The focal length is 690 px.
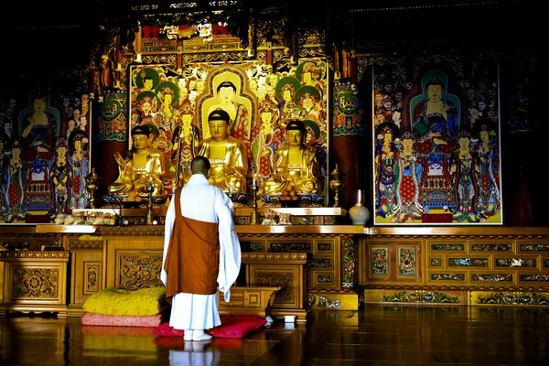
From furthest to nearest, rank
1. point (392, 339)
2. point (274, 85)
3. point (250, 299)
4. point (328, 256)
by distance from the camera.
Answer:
1. point (274, 85)
2. point (328, 256)
3. point (250, 299)
4. point (392, 339)

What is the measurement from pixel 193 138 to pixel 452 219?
11.5ft

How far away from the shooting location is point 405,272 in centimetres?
821

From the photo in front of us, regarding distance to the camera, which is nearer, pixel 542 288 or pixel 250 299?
pixel 250 299

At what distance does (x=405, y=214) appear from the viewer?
8461 millimetres

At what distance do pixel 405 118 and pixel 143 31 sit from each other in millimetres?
3591

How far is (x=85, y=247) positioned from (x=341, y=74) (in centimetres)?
335

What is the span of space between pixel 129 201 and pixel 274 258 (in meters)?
3.19

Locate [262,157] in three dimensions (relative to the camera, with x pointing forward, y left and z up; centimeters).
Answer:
(914, 16, 33)

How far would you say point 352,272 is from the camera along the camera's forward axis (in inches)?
289

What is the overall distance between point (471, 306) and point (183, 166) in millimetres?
4094

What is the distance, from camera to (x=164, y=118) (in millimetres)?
9336

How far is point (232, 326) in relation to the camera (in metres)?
5.16

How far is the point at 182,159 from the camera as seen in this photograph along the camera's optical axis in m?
9.30

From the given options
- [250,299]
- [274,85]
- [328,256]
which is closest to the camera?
[250,299]

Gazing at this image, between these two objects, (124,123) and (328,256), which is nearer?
(328,256)

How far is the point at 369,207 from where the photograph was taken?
855 cm

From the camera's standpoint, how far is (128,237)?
6211 mm

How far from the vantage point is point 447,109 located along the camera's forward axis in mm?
8523

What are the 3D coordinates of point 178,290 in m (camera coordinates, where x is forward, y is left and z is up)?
(4.98, 0.69, -0.77)

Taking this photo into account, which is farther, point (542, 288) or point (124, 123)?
point (124, 123)

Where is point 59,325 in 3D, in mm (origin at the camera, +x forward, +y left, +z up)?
(5660, 1759, -1161)

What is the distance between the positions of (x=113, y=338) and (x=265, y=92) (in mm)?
4941
